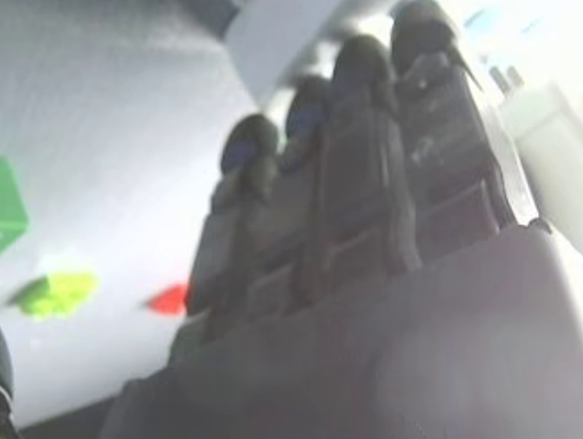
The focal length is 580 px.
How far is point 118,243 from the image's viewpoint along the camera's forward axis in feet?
0.96

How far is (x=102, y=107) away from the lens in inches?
7.44

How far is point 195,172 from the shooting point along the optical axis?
0.866 feet

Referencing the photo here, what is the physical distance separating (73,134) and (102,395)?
50.8cm

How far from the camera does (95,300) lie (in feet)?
1.17

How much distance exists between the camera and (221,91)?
214 mm

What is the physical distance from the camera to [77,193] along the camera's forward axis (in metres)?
0.23

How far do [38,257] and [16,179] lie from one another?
0.07 metres

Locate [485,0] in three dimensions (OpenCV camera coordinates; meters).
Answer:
(0.060, -0.067, 0.183)

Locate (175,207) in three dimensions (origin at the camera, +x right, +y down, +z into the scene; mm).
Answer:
(-59, -6, 289)

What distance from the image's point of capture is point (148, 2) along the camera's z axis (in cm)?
15.8

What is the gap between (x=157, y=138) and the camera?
222 mm

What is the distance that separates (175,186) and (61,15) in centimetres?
12.6

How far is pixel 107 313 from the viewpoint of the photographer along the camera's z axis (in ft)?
1.27

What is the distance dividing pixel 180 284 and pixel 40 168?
0.22m

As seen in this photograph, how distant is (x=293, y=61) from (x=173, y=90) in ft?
0.19

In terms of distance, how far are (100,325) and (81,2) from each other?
302 mm

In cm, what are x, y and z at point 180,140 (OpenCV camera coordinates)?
(-4.5, -3.2, 23.2)
